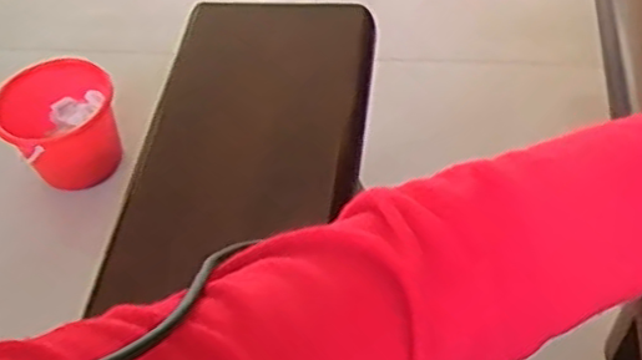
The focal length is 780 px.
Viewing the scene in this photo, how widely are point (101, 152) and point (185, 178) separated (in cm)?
37.8

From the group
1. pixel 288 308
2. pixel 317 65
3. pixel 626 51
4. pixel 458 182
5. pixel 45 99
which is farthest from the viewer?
pixel 45 99

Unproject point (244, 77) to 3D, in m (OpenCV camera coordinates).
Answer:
(-0.105, -0.142, 1.079)

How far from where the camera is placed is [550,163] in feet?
1.11

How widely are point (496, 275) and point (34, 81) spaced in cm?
133.8

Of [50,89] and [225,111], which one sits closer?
[225,111]

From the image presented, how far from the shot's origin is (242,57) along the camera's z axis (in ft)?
3.55

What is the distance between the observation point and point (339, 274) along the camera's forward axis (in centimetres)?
28.7

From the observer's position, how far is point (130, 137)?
1586 mm

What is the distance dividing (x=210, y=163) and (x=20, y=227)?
594mm

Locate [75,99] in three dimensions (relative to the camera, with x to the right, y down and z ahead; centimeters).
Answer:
(-46.2, -15.2, 147.0)

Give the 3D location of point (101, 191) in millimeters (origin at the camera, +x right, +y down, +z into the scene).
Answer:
(-428, 22, 1518)

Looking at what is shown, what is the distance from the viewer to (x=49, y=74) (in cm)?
147.2

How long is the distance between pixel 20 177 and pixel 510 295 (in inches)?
50.83

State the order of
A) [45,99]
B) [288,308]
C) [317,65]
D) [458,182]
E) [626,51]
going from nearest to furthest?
[288,308], [458,182], [626,51], [317,65], [45,99]

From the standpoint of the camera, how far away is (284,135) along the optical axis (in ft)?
3.66

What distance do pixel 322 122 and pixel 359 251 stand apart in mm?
821

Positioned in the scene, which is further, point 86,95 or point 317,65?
point 86,95

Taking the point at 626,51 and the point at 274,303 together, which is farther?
the point at 626,51

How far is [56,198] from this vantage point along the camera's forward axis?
1.50m

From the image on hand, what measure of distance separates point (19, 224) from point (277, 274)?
135.2cm

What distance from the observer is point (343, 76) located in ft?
3.53

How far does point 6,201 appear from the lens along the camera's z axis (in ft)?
4.82
